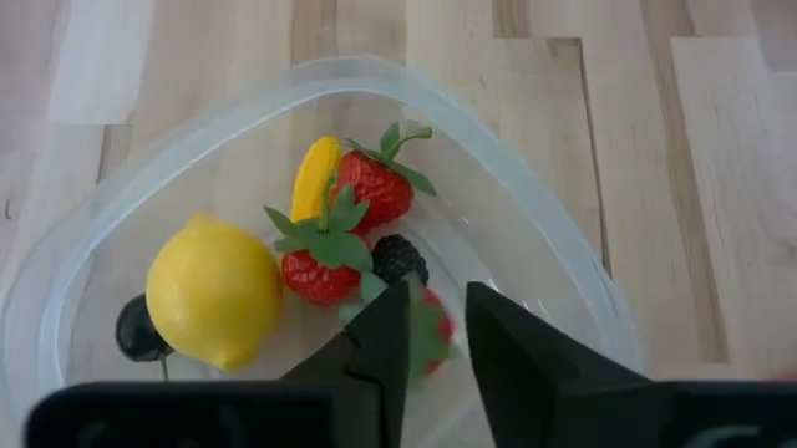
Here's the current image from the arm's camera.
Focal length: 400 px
- Which side of the yellow lemon is its near side to the gripper, left or right, as the camera sees it?
= right
- Which sideways nudge to the dark bumpy berry is the risky one with the dark ball nearby, left or right from the camera's view?
= left
- If a crop box centered on the dark bumpy berry were slid until it was centered on the dark ball, would it slide left or right?
= left
- Suppose the image is mirrored across its vertical midline. Is the yellow lemon then left or right of centre?
= right
- After applying np.flipud to the image, which would appear higher, the dark ball or the dark bumpy berry?
= the dark ball
